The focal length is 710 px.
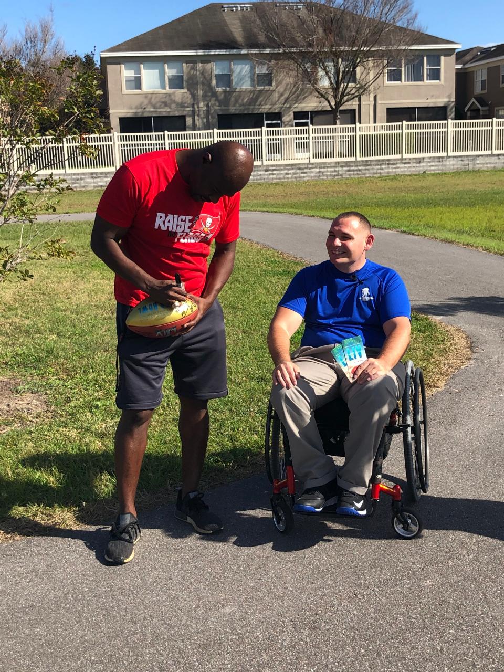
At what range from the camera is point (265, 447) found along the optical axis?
4070 mm

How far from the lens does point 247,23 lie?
4397 centimetres

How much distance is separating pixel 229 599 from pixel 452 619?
0.91 meters

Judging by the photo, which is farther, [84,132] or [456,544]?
[84,132]

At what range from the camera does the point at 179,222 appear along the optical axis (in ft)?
10.9

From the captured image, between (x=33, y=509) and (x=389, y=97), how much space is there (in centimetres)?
4453

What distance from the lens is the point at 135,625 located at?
2836 mm

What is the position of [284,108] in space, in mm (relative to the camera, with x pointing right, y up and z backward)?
(1954, 13776, -43094)

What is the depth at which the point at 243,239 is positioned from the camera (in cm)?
1536

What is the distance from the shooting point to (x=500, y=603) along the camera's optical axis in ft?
9.51

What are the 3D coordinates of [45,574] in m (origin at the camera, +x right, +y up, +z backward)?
(-0.94, -1.09, -3.26)

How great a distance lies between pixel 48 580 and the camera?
320 centimetres

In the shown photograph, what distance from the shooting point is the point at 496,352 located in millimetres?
6746

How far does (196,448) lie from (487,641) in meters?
1.70

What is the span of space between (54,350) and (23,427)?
2006 millimetres

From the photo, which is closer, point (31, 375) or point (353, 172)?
point (31, 375)

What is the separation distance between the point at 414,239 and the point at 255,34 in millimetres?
33238

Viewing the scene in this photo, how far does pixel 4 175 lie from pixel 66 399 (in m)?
1.84

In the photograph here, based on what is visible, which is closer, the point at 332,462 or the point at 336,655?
the point at 336,655

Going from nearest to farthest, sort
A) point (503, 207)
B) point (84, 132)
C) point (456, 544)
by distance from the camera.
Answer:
1. point (456, 544)
2. point (84, 132)
3. point (503, 207)

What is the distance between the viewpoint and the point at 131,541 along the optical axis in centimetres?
340

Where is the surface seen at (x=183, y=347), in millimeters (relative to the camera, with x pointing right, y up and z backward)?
(-342, -59, -3551)

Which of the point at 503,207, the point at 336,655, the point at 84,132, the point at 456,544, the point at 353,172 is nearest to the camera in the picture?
the point at 336,655
